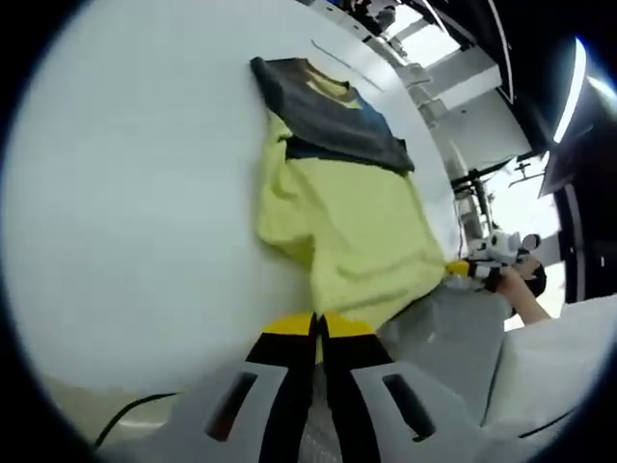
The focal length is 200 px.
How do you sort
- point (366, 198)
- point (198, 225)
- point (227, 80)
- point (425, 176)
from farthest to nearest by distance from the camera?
point (425, 176) → point (366, 198) → point (227, 80) → point (198, 225)

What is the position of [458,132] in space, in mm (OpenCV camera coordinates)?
(3451, -2298, 3709)

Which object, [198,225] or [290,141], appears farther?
[290,141]

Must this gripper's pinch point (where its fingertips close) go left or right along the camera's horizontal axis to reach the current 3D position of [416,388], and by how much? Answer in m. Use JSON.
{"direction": "right", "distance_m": 0.036}

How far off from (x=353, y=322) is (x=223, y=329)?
93 mm

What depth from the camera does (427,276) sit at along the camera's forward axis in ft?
1.014

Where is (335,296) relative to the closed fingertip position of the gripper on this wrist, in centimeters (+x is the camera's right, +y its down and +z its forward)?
(2.0, 1.2, 5.3)

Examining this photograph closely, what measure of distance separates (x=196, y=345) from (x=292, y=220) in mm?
131

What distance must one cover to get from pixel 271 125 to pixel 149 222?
0.153 meters

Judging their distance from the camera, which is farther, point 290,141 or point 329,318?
point 290,141

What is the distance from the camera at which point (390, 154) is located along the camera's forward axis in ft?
1.116

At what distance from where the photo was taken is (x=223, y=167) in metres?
0.156

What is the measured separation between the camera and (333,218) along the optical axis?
21.0 cm

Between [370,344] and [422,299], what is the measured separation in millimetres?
305

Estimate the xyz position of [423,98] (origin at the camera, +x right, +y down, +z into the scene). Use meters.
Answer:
(1.908, -2.286, 2.757)

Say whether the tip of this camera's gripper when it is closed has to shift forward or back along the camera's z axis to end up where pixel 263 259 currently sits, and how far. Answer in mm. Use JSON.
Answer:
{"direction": "forward", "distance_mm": 34}

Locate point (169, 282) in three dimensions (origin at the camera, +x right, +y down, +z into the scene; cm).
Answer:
(-10.0, 3.7, 10.8)

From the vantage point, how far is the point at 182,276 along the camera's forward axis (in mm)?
116

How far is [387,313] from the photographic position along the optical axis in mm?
213

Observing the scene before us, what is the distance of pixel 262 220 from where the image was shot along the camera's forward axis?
6.41 inches

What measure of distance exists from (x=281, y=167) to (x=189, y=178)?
0.274 feet

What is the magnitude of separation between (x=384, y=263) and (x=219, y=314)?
189 mm

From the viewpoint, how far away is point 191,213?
5.14 inches

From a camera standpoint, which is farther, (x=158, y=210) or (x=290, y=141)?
(x=290, y=141)

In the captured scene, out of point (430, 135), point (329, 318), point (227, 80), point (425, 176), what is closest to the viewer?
point (329, 318)

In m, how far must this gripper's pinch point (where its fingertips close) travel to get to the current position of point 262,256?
0.060

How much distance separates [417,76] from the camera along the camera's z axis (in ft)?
5.788
